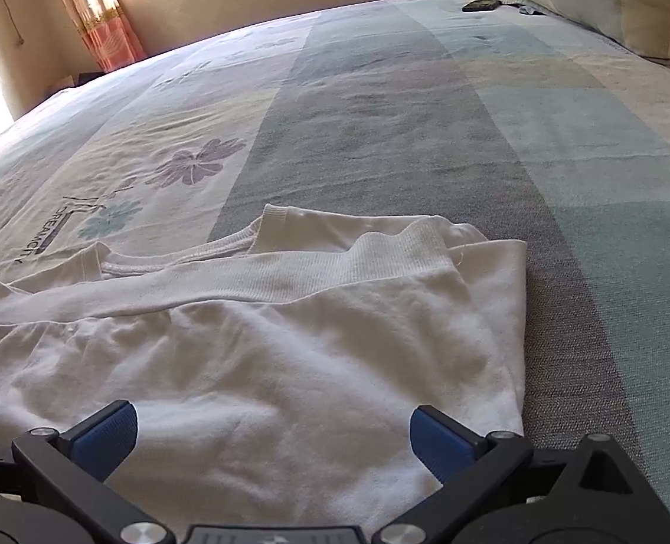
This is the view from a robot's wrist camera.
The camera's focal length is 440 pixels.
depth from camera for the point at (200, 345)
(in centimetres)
21.3 centimetres
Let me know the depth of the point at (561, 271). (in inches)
8.9 inches
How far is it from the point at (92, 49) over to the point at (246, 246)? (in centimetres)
265.1 centimetres
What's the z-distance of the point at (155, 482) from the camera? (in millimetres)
161 millimetres
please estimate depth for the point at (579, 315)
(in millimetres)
202 millimetres
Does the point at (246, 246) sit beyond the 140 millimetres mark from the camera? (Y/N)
Y
